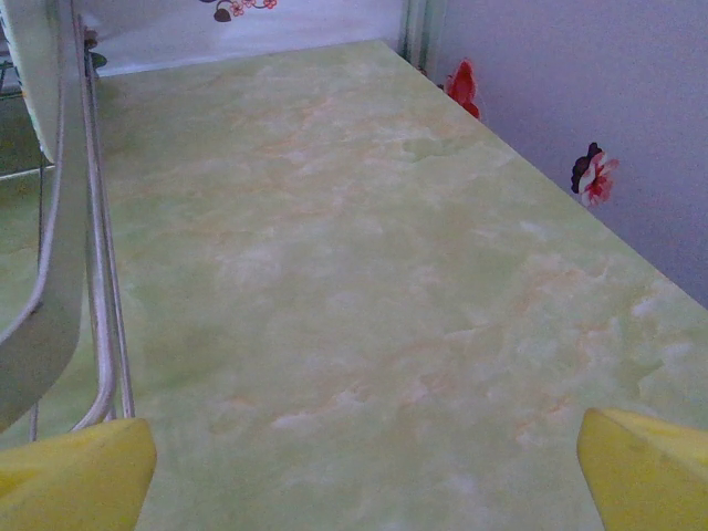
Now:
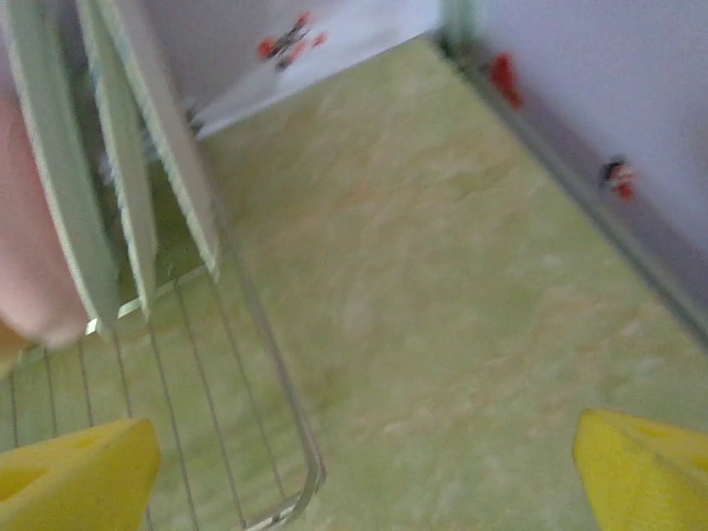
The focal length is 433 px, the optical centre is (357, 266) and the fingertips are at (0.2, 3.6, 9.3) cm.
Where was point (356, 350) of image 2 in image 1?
[249, 305]
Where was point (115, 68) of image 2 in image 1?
out of view
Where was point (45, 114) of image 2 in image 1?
out of view
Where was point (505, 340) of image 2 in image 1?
[475, 308]
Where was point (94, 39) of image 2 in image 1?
out of view
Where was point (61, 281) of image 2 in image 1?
out of view
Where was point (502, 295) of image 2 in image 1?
[470, 257]
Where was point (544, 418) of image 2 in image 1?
[541, 416]
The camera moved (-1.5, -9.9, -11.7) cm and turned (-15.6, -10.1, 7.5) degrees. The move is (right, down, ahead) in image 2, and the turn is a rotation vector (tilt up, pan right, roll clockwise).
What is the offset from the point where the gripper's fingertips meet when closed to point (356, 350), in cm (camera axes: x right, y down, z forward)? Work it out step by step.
Match in image 1: (249, 305)
Lens distortion: small
Corrected for the turn = (249, 305) rotated by (15.6, 10.1, -7.5) degrees = (325, 195)
Disparity in y = 195 - 350 = -155 px
Pixels from centre = 195 - 266 = -71 px
Depth = (focal length × move down - pixels from centre × move ahead) / disparity = (433 × (-9.9) - (-71) × (-11.7)) / (-155) = (-4286.7 - 830.7) / (-155) = -5117.4 / (-155) = 33.0 cm
Right of the camera = (x - centre x) × depth / focal length = (356 - 357) × 33.0 / 433 = -0.1 cm
Down from the camera = (y - centre y) × depth / focal length = (350 - 266) × 33.0 / 433 = 6.4 cm
Offset = (right, down, depth) - fingertips = (-0.1, 6.4, 33.0) - (0.2, 3.6, 9.3) = (-0.3, 2.8, 23.7) cm
Is that point where the fingertips would close? no
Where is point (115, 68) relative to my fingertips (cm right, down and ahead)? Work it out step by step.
Match in image 1: out of view, so can't triangulate
Estimated depth ≈ 20.1 cm
Right of the camera ≈ -11.4 cm
Down from the camera ≈ -9.3 cm
Offset = (right, down, depth) - fingertips = (-11.4, -9.3, 20.1) - (0.2, 3.6, 9.3) = (-11.6, -12.9, 10.8) cm
Is that point where the fingertips would close? no
